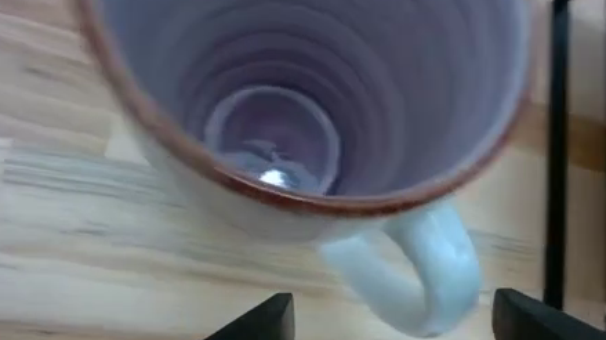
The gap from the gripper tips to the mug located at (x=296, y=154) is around 81 millimeters.
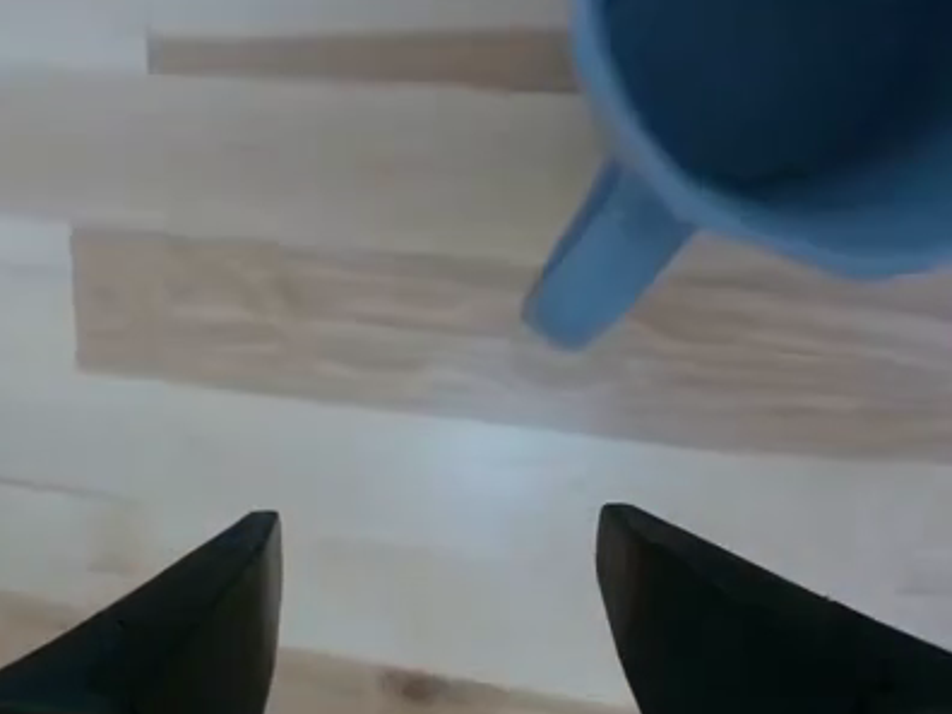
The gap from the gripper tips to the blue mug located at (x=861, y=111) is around 165 millimeters.
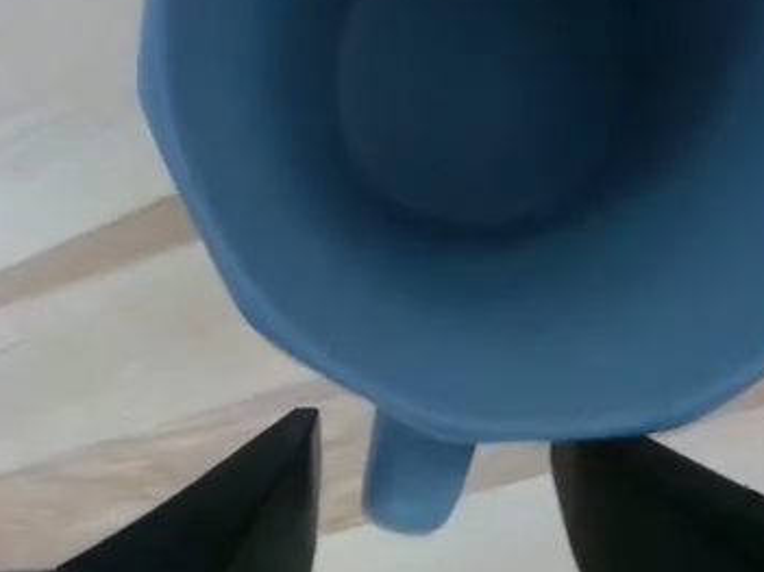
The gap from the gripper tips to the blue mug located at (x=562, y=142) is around 86 millimeters.
